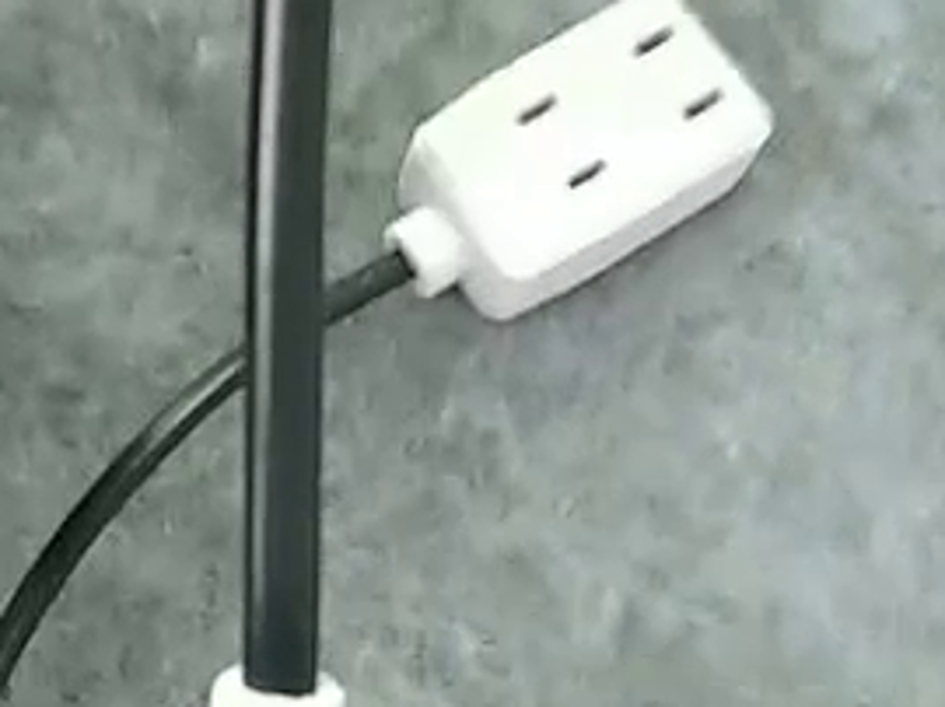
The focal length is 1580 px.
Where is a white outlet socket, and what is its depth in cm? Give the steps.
Location: (586, 152)
Endpoints: (524, 58), (641, 245)
Size in the image = sqrt((641 - 524)^2 + (245 - 58)^2) = 221 px
Real size ≈ 3.2 cm
Distance = focal length * real size / size in the image = 1580 * 3.2 / 221 = 22.9 cm
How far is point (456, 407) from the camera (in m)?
0.239
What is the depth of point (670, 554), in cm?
23.8
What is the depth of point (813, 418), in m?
0.244
